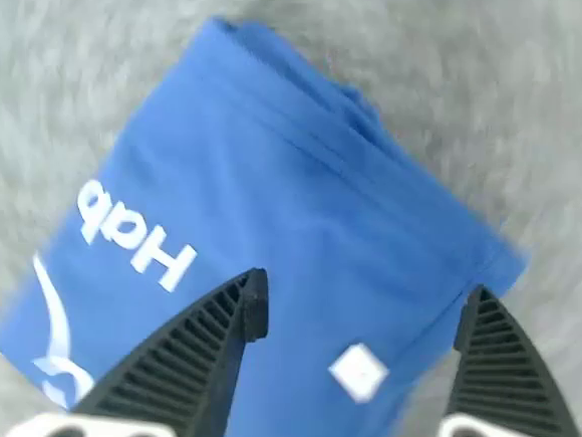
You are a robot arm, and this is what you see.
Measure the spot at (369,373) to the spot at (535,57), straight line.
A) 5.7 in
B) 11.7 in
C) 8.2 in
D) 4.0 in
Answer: A
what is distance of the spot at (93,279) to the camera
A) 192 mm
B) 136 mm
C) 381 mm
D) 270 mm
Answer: A
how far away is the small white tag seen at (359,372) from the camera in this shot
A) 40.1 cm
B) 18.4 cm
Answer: B
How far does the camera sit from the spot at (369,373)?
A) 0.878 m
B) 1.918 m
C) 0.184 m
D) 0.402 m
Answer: C
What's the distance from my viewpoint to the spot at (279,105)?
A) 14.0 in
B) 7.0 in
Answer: B
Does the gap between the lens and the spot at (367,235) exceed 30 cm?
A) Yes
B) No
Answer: B
